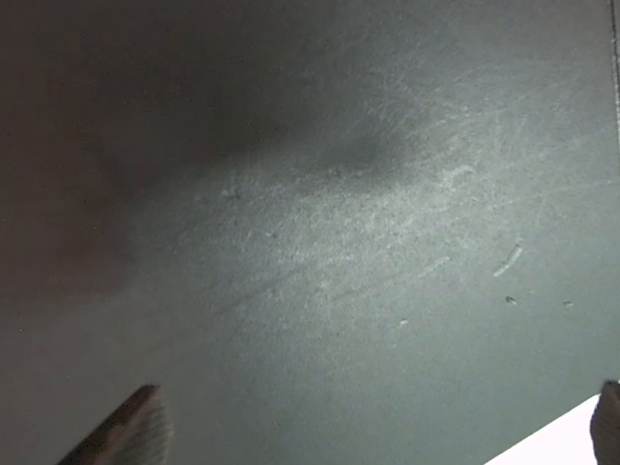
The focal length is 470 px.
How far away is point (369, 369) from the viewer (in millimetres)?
153

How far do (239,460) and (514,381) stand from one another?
0.10m

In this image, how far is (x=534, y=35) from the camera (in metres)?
0.11

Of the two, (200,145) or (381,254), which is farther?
(381,254)

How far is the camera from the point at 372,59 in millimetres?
109

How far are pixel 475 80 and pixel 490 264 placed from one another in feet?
0.19

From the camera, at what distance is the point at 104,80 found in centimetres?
10.1

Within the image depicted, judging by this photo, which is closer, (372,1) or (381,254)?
(372,1)

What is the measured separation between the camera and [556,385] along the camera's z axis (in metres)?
0.18

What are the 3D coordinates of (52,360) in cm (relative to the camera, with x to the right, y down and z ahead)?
(-6.2, 2.8, 13.0)

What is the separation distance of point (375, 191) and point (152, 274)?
59mm

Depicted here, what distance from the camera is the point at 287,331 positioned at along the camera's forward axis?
0.460ft

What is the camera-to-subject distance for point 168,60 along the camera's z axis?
101 mm

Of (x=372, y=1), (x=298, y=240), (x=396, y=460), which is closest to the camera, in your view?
(x=372, y=1)

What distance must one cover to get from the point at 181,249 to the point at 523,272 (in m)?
0.10

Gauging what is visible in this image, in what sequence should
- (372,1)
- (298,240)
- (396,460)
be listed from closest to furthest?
(372,1) < (298,240) < (396,460)

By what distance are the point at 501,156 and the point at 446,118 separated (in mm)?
22

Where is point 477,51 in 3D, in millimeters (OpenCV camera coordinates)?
(44, -44, 112)

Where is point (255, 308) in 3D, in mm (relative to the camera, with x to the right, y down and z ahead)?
(-14, 18, 134)

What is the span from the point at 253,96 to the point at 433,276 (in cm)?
7.4

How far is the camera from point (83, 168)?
10.9 cm

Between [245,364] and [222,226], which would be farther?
[245,364]

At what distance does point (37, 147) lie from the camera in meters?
0.10
